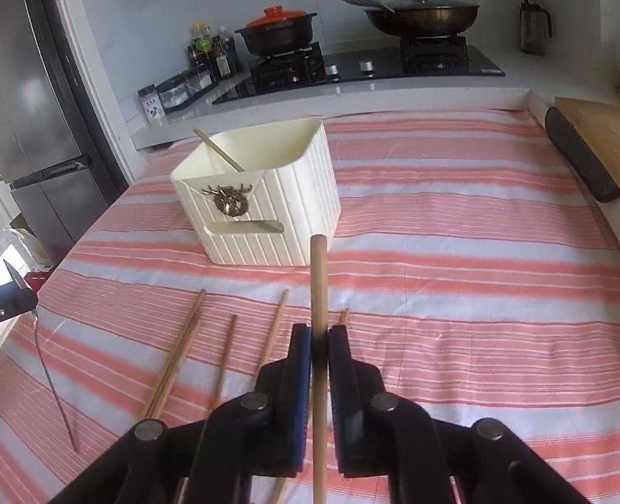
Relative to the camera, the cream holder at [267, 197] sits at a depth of 32.6cm.
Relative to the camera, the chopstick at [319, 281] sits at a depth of 13.4cm.
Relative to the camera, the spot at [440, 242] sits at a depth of 35.5cm.
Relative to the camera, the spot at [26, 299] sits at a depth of 20.5cm.
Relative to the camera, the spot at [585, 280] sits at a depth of 26.8cm.
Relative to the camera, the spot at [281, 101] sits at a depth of 70.9cm.
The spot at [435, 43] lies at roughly 72.6cm from the camera.
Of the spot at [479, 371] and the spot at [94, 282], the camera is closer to the spot at [479, 371].
